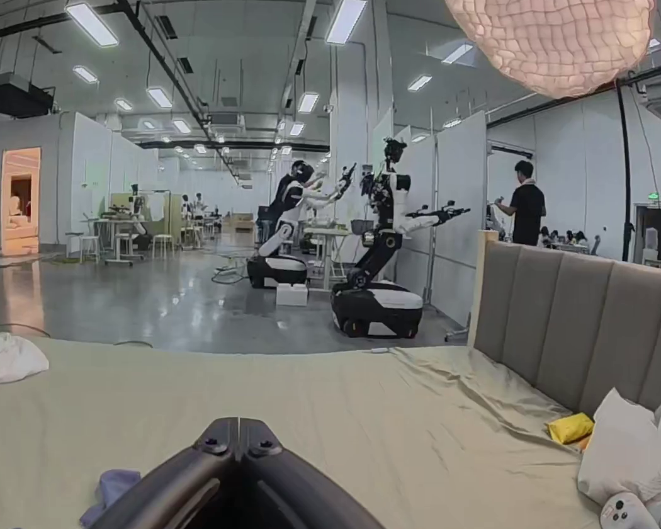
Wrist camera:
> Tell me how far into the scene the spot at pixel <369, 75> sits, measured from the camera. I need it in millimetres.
5731 millimetres
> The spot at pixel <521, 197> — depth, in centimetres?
367.9 centimetres
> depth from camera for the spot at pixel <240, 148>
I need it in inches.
263.6 inches
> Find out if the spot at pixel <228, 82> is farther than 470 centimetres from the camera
yes
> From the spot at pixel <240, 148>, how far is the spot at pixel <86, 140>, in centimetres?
313.0 centimetres
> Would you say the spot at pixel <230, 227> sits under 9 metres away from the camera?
yes
